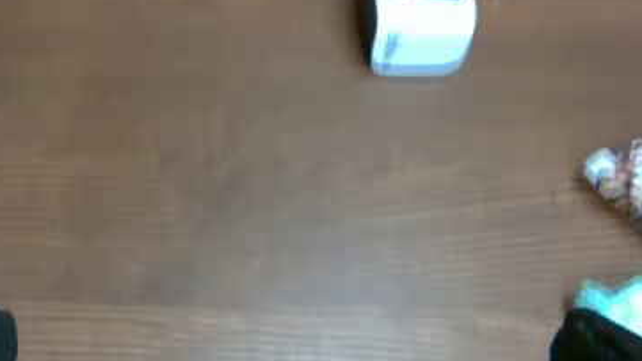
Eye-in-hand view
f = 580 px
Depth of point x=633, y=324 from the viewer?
roughly 416mm
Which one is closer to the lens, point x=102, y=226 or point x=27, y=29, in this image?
point x=102, y=226
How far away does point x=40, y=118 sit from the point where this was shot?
roughly 449mm
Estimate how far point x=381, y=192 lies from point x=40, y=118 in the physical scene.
roughly 282mm
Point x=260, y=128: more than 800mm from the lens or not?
no
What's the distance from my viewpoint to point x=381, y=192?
roughly 470mm
